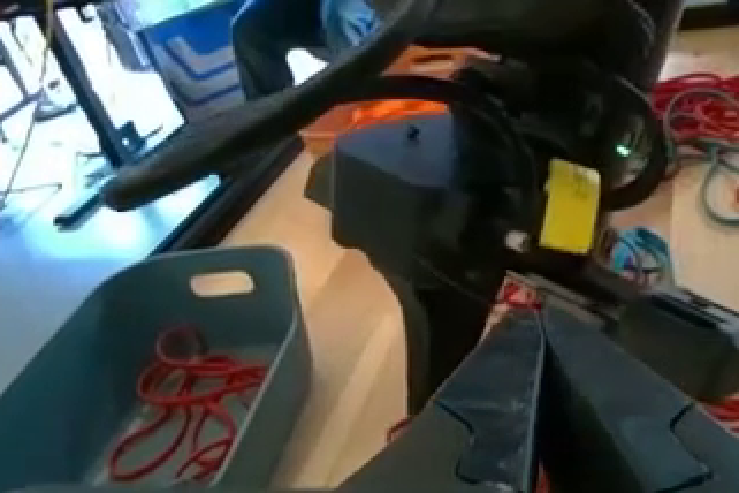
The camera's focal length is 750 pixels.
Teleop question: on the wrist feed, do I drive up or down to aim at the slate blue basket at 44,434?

down

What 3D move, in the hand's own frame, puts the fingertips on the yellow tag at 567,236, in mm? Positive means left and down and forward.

[-17, 27, 107]

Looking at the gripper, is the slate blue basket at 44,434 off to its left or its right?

left

